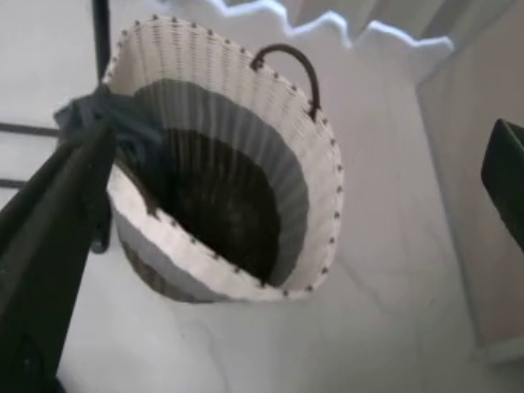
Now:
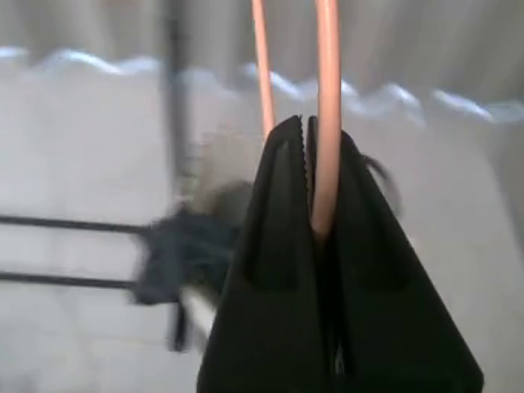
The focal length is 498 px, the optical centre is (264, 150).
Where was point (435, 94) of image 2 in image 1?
[370, 25]
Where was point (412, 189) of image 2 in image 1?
[338, 112]
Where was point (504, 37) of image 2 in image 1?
out of view
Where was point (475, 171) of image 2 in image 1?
[398, 99]
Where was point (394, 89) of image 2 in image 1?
[327, 15]
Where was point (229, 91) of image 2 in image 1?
[161, 4]
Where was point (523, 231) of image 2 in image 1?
[437, 154]
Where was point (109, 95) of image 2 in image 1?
out of view
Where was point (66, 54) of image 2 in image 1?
out of view
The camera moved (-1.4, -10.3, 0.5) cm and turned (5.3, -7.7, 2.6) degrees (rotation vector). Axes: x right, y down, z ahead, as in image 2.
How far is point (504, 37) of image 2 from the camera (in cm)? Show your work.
Match in image 1: out of view, so can't triangulate
Depth ≈ 132.0 cm
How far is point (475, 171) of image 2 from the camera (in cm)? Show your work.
Match in image 1: (398, 99)
Lens distortion: small
Without the rotation = (398, 99) rotated by (-5.3, 7.7, -2.6) degrees = (470, 136)
Parallax in y = 136 − 171 = -35 px
Pixels from centre = 136 − 150 = -14 px
Depth = (focal length × move down − pixels from centre × move ahead) ÷ parallax = (498 × (-10.3) − (-14) × 0.5) ÷ (-35) = (-5129.4 − (-7)) ÷ (-35) = -5122.4 ÷ (-35) = 146.4 cm
